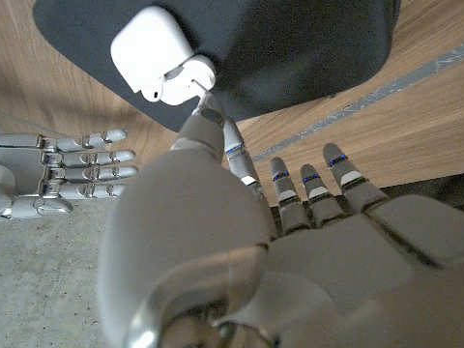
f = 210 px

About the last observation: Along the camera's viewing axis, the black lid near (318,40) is 13 cm out.
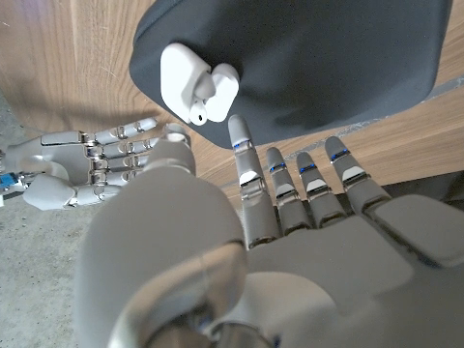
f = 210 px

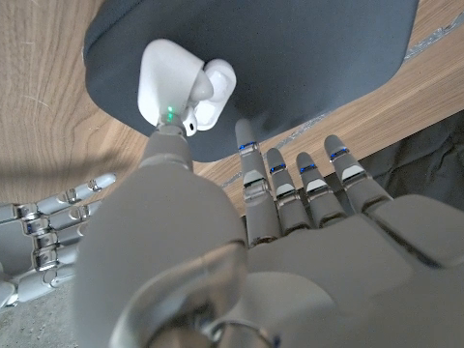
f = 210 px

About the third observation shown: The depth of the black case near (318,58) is 15 cm.
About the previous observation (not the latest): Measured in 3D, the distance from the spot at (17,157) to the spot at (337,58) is 40 cm.
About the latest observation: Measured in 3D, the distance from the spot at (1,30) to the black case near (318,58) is 24 cm.
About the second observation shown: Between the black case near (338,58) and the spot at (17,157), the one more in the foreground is the black case near (338,58).
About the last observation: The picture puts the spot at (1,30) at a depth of 19 cm.
